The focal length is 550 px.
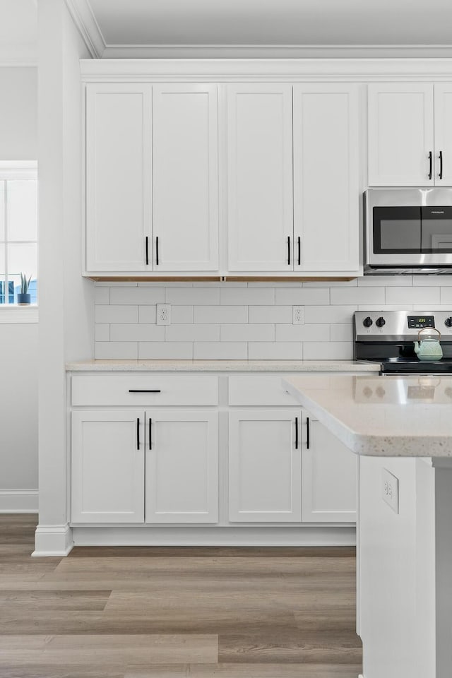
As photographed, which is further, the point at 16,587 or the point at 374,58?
the point at 374,58

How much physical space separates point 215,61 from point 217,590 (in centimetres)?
267

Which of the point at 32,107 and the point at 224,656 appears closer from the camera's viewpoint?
the point at 224,656

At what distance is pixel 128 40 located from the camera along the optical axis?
128 inches

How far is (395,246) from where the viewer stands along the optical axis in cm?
298

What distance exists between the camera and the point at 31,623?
6.61 feet

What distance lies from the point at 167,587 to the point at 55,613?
459 mm

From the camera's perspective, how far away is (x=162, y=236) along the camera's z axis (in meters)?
3.02

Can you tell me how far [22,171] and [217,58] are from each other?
4.57ft

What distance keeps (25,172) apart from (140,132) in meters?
0.90

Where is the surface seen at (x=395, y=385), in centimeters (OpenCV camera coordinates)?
(42, 12, 136)

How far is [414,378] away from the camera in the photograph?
1.58 m

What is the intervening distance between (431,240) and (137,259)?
5.32 ft

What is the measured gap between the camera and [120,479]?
2779 mm

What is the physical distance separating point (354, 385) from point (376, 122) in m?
2.17

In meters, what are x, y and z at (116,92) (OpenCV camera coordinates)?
(-0.60, -1.35, 3.00)

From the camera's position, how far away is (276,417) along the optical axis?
2803 millimetres

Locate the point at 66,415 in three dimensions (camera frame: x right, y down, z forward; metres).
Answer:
(-0.81, 0.39, 2.75)

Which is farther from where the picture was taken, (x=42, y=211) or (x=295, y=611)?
(x=42, y=211)

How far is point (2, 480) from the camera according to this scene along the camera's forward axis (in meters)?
3.39

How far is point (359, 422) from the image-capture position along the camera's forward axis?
2.57 ft

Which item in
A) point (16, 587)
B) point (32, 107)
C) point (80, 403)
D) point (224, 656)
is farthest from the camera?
point (32, 107)

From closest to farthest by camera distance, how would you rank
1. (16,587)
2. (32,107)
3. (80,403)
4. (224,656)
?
(224,656) < (16,587) < (80,403) < (32,107)
